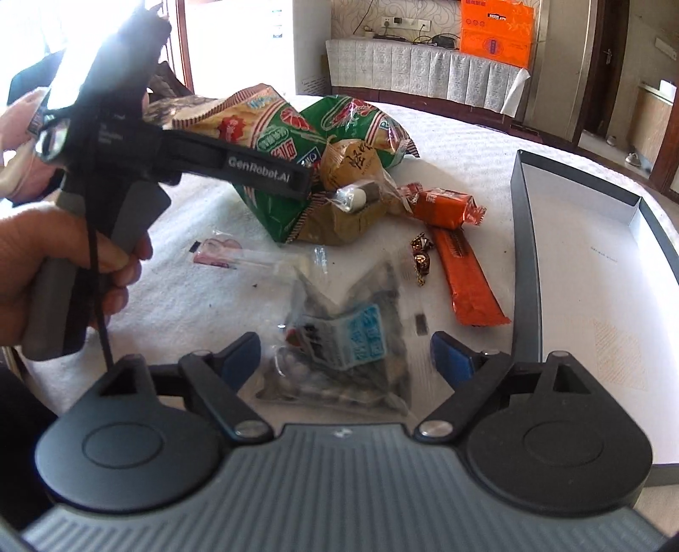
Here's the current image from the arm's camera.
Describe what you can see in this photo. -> A black gripper is at the bottom of the view, with a clear bag of small dark items between its jaws. Around it on a white-covered table are assorted snack packets and wrappers, with a white box with dark edges on the right. On the left, a hand holds another dark gripper device, and a room with an orange box on a covered surface is in the background.
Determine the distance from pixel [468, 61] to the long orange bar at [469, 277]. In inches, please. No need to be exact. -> about 70 inches
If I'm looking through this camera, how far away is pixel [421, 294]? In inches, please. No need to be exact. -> about 8 inches
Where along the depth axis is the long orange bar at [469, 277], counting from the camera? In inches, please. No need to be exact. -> about 8 inches
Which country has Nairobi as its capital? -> Kenya
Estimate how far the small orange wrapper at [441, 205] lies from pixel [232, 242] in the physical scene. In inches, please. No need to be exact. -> about 6 inches
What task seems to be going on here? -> Picking up snack packets, probably to box them
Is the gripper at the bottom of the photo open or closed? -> Open
